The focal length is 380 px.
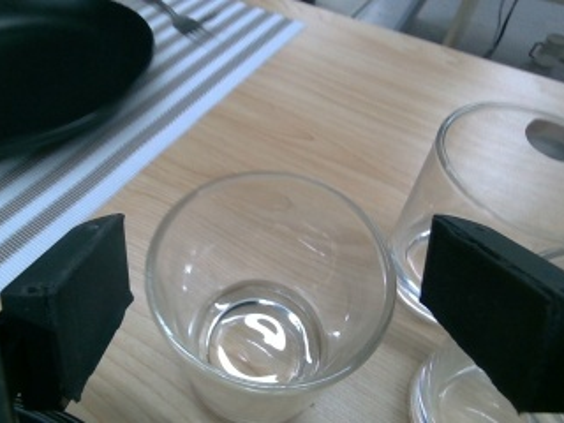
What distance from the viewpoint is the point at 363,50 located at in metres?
0.354

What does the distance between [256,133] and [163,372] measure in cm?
17.0

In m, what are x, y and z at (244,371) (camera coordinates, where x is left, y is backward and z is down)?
(0.016, -0.163, 0.068)

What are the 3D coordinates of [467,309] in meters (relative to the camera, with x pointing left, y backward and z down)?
(-0.038, -0.082, 0.020)

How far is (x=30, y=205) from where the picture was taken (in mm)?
215

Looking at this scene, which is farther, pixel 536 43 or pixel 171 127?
pixel 536 43

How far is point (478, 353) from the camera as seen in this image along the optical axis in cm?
8.0

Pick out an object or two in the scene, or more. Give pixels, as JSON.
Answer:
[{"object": "glass", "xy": [270, 286]}]

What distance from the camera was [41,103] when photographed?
263 mm

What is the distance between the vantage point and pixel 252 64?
32.6 cm

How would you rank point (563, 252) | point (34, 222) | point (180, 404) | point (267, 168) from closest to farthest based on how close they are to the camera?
point (563, 252) → point (180, 404) → point (34, 222) → point (267, 168)

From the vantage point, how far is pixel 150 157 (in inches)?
9.76

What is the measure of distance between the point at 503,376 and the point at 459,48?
180.0 cm

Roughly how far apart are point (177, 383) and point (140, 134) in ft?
0.557

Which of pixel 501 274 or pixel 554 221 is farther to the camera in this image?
pixel 554 221

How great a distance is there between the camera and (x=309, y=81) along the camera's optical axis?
0.317 metres

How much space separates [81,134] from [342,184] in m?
0.182

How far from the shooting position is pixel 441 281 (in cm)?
8.9
